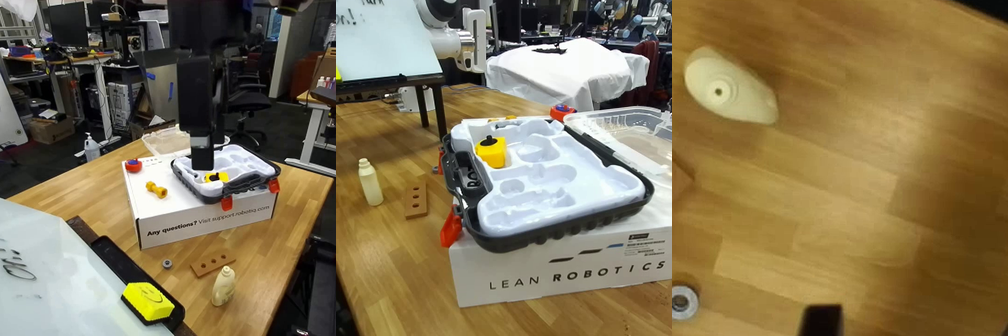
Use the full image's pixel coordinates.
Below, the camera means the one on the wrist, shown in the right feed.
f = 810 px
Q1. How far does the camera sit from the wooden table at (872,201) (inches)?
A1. 21.9 in

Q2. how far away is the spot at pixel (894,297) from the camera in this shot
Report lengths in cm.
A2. 57.2 cm

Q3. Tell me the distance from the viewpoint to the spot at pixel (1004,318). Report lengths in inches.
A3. 22.7 in

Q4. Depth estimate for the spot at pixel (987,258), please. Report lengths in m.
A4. 0.568 m

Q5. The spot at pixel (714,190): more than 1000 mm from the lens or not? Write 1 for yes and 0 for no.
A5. 0

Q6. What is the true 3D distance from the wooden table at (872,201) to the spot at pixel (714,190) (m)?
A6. 0.106 m

